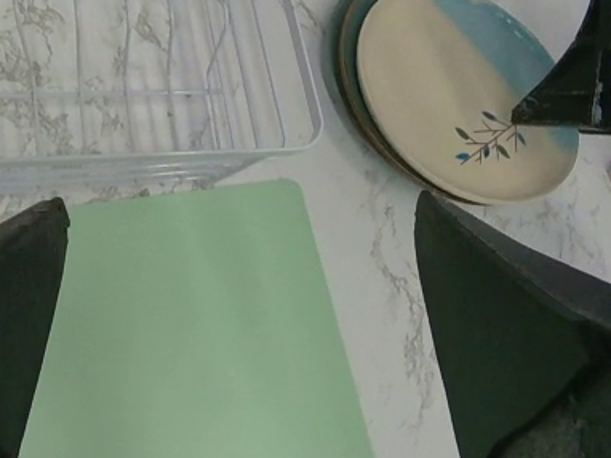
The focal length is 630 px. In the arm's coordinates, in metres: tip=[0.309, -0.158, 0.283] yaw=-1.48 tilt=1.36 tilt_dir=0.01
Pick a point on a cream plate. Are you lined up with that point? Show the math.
Cream plate: pixel (448, 61)
Going straight down, the gripper lands at: (82, 356)
Gap right in the image ≈ 0.269 m
Gap up in the image ≈ 0.244 m
Image right, in the arm's axes = (cos(yaw), sin(yaw)) = (cos(-1.48), sin(-1.48)) = (0.091, -0.996)
Image up, in the arm's axes = (-sin(yaw), cos(yaw)) = (0.996, 0.091)
Move = gap right × image right + gap up × image up = 0.269 × (0.091, -0.996) + 0.244 × (0.996, 0.091) = (0.268, -0.246) m
Goal = tip + move = (0.309, -0.158) + (0.268, -0.246) = (0.577, -0.404) m
Distance to move = √(0.268² + (-0.246)²) = 0.364 m
Lined up (within 0.02 m)? 0.364 ≥ 0.02, so no
